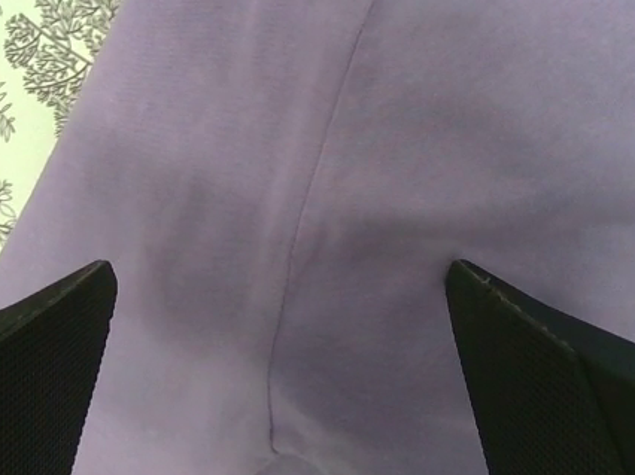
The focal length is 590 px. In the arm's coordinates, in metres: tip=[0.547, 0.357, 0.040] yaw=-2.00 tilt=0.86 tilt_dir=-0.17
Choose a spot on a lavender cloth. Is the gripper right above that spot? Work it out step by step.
Lavender cloth: pixel (412, 52)
Where the gripper would land: (293, 264)
Error right in the picture ≈ 0.031 m
Error up in the picture ≈ 0.056 m
Picture right, in the arm's axes = (cos(yaw), sin(yaw)) = (cos(-2.00), sin(-2.00)) = (-0.416, -0.909)
Picture up, in the arm's axes = (-sin(yaw), cos(yaw)) = (0.909, -0.416)
Move = error right * picture right + error up * picture up = 0.031 * (-0.416, -0.909) + 0.056 * (0.909, -0.416) = (0.038, -0.051) m
Target = tip + move = (0.547, 0.357) + (0.038, -0.051) = (0.585, 0.306) m
Distance to move = sqrt(0.038^2 + (-0.051)^2) = 0.064 m
Lined up (within 0.02 m)? 0.064 >= 0.02, so no
